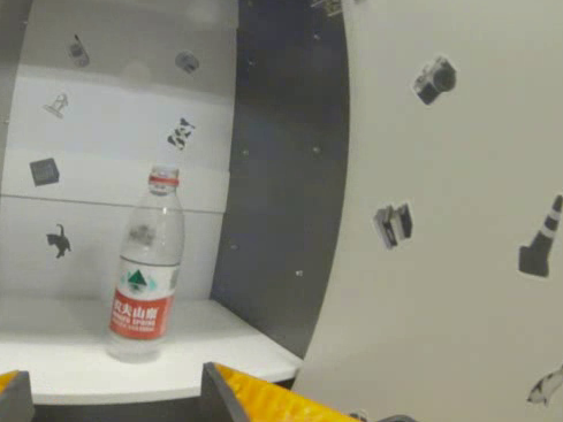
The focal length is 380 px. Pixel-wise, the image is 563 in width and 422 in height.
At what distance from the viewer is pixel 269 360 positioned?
429 mm

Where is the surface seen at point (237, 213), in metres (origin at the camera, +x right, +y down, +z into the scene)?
(-0.072, 0.004, 0.602)

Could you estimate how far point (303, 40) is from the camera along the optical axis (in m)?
0.46

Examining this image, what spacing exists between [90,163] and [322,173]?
0.34 m

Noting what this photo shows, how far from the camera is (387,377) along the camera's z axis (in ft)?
1.04

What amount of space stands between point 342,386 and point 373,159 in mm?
264

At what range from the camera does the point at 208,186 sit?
61.5 cm

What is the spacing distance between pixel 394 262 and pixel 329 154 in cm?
16.4

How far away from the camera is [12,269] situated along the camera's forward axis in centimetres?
43.4

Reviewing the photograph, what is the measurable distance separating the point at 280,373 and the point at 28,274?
1.320 ft

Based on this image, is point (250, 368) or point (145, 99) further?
point (145, 99)

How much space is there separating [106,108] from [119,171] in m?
0.12

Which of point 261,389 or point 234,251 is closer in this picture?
point 261,389

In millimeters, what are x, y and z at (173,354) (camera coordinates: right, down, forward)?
(-114, 196, 396)

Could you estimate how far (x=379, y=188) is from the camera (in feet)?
1.18

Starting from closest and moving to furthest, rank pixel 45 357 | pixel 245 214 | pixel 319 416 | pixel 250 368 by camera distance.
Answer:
pixel 319 416
pixel 45 357
pixel 250 368
pixel 245 214

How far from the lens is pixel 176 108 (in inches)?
22.22

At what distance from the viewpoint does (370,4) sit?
346mm

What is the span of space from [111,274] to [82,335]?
16.8 cm

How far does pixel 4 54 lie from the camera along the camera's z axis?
0.844ft

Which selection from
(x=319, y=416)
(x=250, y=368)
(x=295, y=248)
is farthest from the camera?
(x=295, y=248)

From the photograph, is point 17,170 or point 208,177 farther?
point 208,177

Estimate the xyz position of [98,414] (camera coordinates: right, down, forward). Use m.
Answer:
(-0.246, 0.380, 0.453)
